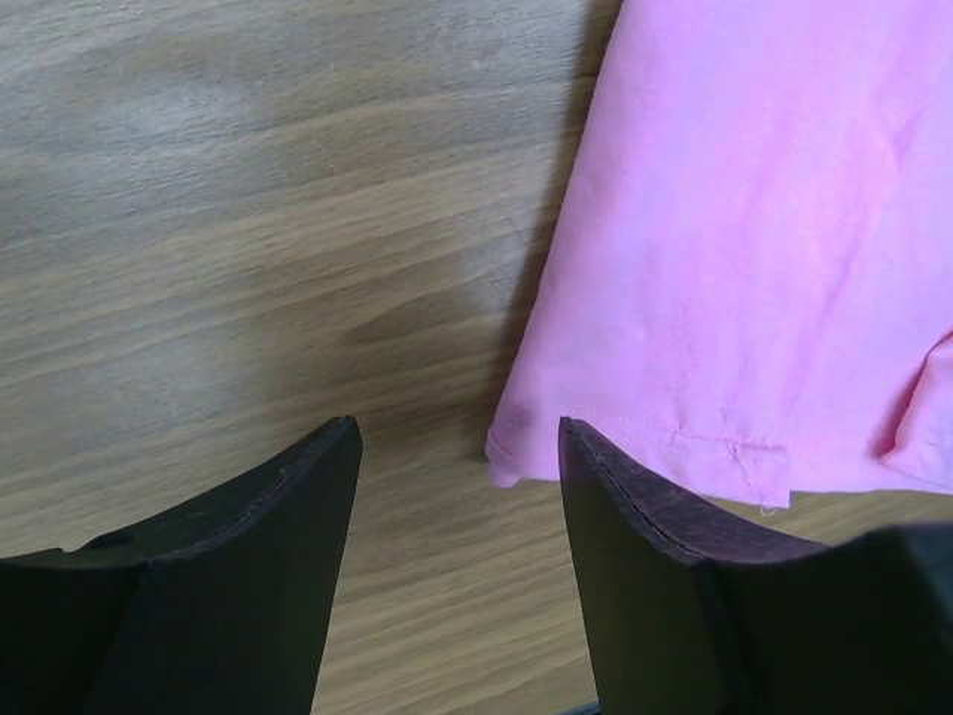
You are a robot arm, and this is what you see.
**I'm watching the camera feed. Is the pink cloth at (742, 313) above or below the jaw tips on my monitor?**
above

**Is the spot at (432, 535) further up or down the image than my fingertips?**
down

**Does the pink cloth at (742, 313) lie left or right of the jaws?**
right

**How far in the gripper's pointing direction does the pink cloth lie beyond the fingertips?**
4.1 centimeters

